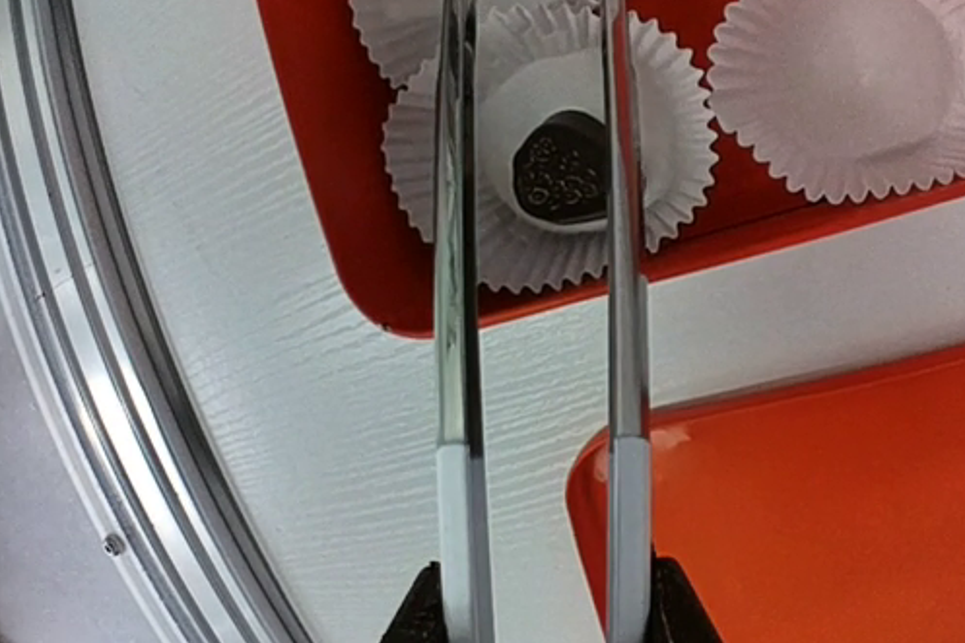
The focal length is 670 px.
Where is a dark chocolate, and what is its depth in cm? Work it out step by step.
Pixel: (560, 158)
Endpoints: (560, 113), (560, 224)
Span in the image = 224 - 113 = 111 px
Real span: about 2.9 cm
Depth = focal length * real span / span in the image = 670 * 2.9 / 111 = 17.5 cm
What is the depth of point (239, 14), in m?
0.203
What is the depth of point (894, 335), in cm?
17.0
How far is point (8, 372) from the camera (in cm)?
26.4
